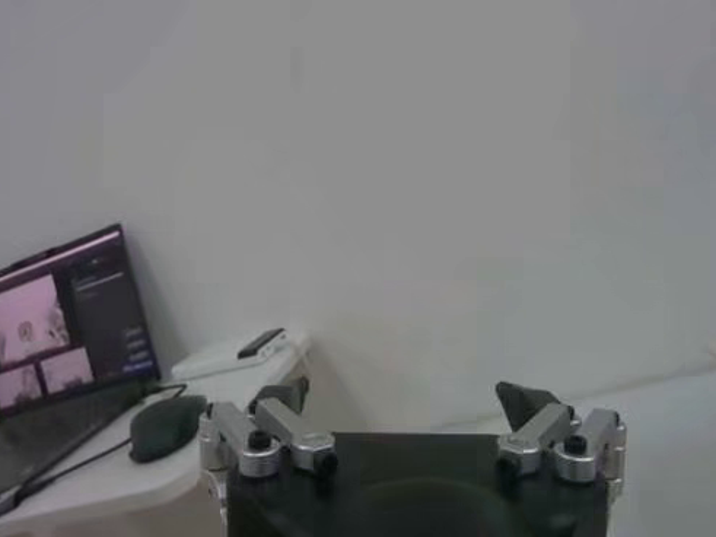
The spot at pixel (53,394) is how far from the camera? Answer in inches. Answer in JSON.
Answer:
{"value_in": 32.3}
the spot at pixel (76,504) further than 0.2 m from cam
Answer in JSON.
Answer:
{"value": true}
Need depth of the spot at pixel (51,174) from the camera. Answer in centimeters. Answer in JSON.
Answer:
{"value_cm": 78.7}
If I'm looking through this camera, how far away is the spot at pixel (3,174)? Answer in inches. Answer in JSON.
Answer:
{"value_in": 31.8}
